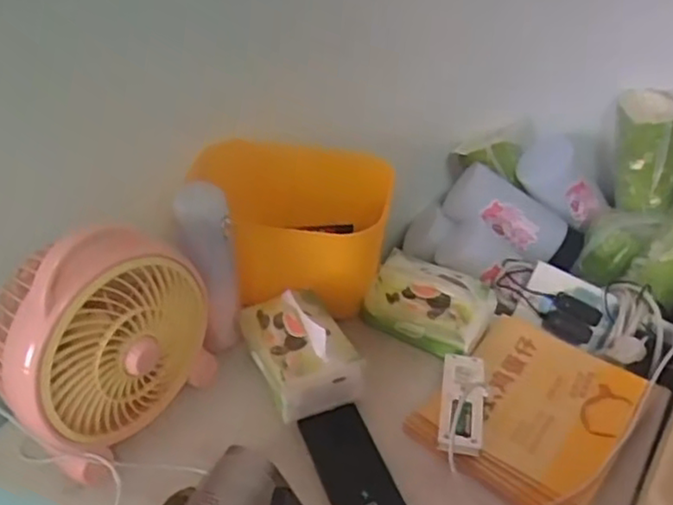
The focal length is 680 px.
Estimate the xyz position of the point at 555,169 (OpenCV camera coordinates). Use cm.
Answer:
(30.6, -11.7, 94.6)

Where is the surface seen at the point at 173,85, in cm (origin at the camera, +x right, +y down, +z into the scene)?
(-25.6, -26.2, 106.0)

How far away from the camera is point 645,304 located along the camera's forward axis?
84.8cm

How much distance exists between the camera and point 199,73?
3.302 ft

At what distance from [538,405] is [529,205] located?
32.8 centimetres

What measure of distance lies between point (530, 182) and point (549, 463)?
42.6 centimetres

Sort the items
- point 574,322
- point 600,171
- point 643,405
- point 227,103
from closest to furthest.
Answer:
point 643,405
point 574,322
point 600,171
point 227,103

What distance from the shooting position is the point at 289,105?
100.7cm

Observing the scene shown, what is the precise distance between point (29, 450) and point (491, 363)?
0.505 metres

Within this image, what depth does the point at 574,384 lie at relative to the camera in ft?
2.501

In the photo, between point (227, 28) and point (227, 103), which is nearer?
point (227, 28)

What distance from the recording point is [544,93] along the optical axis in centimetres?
93.7

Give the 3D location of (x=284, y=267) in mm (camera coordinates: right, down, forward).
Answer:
(-62, 18, 811)

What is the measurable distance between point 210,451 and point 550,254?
54.9 centimetres

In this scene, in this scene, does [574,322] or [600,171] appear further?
[600,171]

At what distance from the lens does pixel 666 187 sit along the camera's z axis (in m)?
0.925

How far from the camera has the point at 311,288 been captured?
0.833 meters

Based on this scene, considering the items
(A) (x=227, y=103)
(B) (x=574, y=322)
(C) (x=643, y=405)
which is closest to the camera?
(C) (x=643, y=405)

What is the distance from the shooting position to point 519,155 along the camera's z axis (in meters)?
0.968

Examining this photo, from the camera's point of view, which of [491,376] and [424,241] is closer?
[491,376]

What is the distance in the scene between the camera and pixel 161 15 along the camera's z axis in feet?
3.028

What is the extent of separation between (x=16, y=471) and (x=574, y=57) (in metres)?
0.786

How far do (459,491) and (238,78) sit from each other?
0.636 meters
